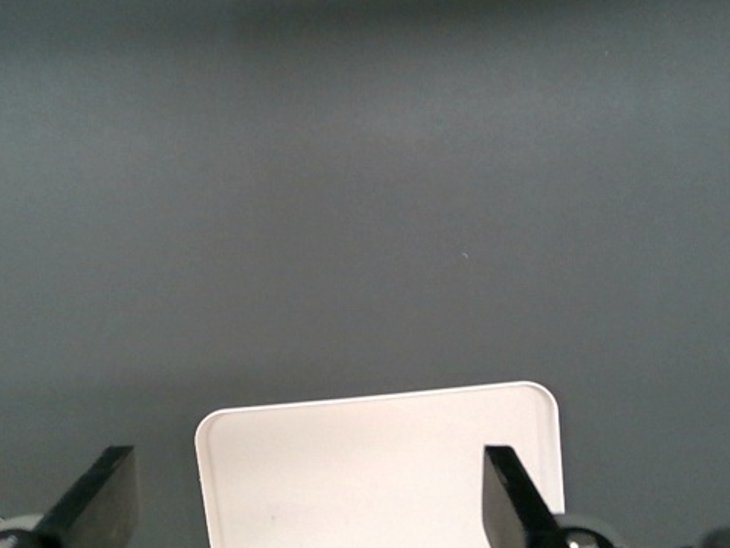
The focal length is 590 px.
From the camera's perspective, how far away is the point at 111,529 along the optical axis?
0.415ft

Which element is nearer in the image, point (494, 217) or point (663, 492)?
point (494, 217)

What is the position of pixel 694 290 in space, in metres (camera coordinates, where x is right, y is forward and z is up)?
(0.342, 0.619, -0.017)

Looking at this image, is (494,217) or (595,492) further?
(595,492)

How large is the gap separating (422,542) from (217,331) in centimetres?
31.9

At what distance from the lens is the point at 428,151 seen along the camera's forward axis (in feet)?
1.95

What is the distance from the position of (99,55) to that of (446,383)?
49.4 centimetres

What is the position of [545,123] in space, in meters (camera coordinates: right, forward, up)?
(0.182, 0.594, 0.153)

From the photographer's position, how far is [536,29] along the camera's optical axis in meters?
0.58

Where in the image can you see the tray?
[380, 498]

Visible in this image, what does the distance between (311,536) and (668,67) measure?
615 millimetres

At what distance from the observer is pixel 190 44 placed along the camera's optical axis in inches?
22.67

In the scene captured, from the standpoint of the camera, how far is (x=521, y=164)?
23.57 inches

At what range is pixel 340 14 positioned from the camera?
57.6cm

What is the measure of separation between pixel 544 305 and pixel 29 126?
22.23 inches

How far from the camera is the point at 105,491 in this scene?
0.401 feet

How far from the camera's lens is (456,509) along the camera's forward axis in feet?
2.10

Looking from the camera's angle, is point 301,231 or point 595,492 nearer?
point 301,231
